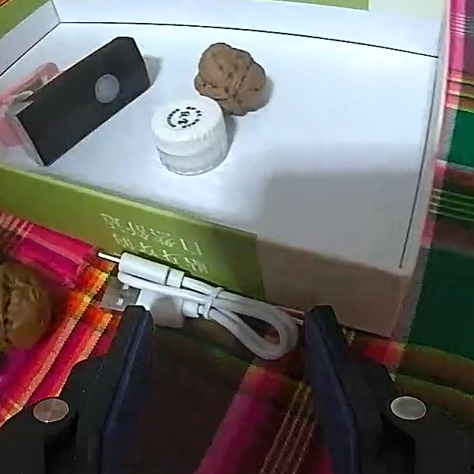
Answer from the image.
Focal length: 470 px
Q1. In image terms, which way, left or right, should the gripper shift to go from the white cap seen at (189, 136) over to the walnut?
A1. left

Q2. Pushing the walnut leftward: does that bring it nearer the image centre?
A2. no

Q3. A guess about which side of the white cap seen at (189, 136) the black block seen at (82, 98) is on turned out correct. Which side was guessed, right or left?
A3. left

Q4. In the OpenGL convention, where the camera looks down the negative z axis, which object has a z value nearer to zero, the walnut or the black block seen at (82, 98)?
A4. the walnut

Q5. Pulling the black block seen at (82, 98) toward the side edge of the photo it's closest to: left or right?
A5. left

